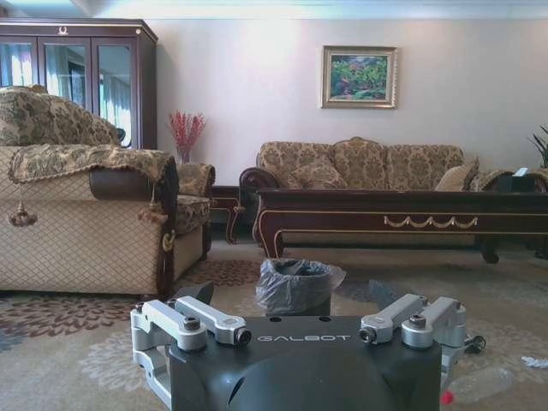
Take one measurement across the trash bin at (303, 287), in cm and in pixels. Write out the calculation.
Actual span ≈ 25.2 cm
Edge pixels: (256, 287), (336, 287)
Apparent span = 336 - 256 = 80 px
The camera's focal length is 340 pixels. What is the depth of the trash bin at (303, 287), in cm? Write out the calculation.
Depth = focal length · actual span / apparent span = 340 · 25.2 / 80 = 107.1 cm
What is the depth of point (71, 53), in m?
3.271
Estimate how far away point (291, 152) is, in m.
3.387
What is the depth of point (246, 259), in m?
2.386
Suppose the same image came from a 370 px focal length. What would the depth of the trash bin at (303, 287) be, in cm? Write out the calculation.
Depth = focal length · actual span / apparent span = 370 · 25.2 / 80 = 116.5 cm
